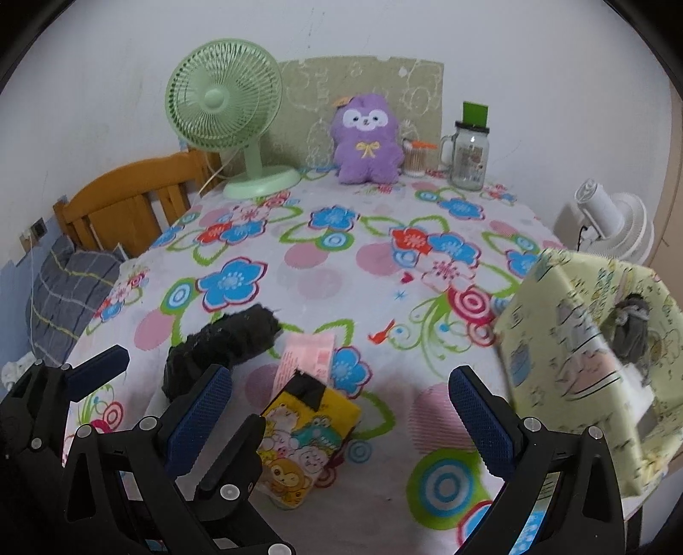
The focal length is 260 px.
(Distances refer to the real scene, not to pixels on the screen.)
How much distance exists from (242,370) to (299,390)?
0.243ft

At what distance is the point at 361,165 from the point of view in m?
0.459

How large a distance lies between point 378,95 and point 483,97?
262mm

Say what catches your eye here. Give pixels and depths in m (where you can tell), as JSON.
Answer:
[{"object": "purple plush", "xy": [369, 141], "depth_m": 0.441}, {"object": "yellow-green fabric box", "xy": [598, 367]}, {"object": "grey cushion", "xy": [68, 290]}, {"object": "yellow cartoon pack", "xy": [307, 440], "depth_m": 0.128}, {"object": "white fan", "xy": [615, 222]}, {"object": "wooden chair", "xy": [137, 197], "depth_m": 0.617}]

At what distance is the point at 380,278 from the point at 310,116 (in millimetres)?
479

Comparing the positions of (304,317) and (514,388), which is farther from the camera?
(304,317)

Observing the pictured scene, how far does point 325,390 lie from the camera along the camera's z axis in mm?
148

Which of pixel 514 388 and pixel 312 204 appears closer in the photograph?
pixel 514 388

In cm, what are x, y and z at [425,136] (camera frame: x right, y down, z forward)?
(20.7, -37.3, 52.5)

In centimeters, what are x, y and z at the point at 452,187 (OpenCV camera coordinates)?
(23.4, -21.9, 47.8)

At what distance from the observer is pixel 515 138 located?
474mm

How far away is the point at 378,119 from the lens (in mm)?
440

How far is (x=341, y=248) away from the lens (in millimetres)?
318

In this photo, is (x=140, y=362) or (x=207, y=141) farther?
(x=207, y=141)

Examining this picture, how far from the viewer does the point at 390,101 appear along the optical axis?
0.477 metres

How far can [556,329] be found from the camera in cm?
11.2

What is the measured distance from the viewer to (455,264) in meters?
0.284

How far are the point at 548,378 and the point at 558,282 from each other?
56 millimetres
